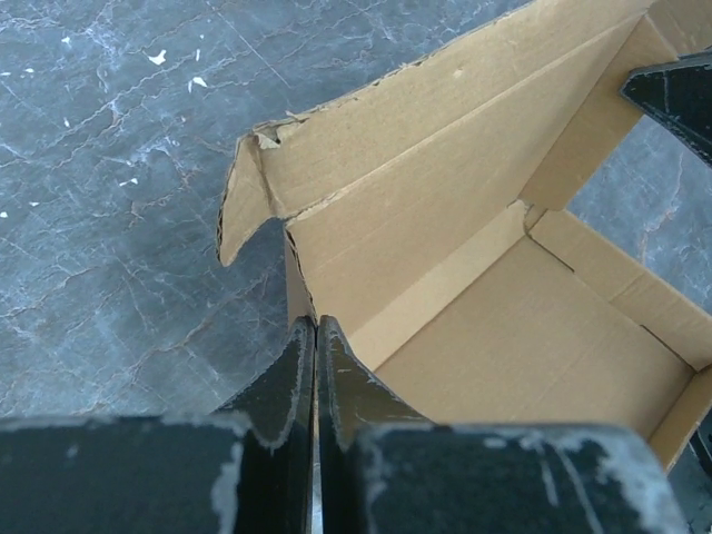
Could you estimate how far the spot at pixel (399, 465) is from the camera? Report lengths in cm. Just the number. 3.2
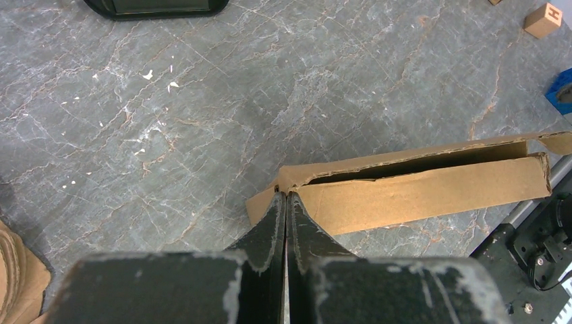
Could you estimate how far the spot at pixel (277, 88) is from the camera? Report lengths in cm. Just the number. 31.5
